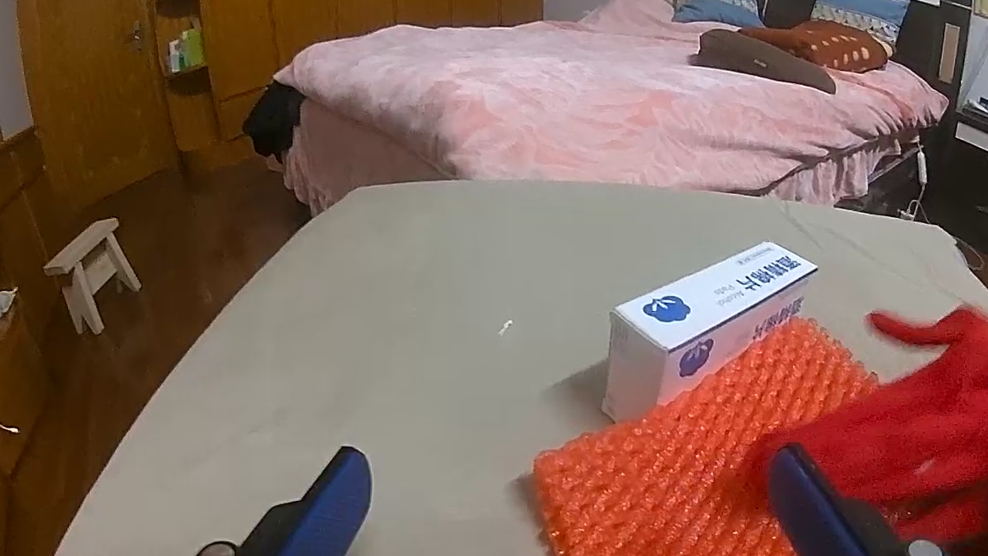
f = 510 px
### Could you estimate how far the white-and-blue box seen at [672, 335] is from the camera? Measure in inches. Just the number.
6.9

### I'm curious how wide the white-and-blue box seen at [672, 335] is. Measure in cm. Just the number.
3.8

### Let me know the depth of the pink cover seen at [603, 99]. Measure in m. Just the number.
0.630

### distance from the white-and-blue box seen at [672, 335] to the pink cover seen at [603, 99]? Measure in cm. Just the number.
53.6

